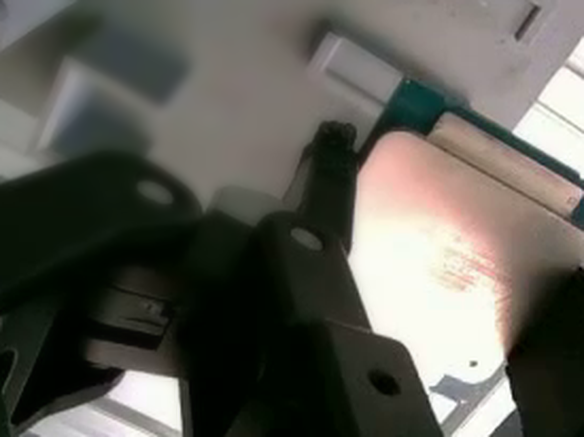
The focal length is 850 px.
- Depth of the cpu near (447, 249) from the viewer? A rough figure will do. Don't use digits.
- one hundred forty-seven millimetres
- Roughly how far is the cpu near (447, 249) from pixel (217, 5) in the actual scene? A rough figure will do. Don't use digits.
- one hundred seventy-five millimetres
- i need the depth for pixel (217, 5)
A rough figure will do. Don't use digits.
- two hundred ninety-five millimetres
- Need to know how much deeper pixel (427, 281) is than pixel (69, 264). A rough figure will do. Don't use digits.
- fifty-six millimetres
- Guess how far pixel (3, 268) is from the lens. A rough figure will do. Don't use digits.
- eighty-seven millimetres
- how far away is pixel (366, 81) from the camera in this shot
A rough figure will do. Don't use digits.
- two hundred ninety millimetres
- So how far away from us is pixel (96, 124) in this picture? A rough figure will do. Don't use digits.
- three hundred twelve millimetres
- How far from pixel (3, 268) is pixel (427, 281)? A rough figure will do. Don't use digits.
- eighty-two millimetres
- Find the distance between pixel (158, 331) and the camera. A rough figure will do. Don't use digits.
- one hundred thirteen millimetres
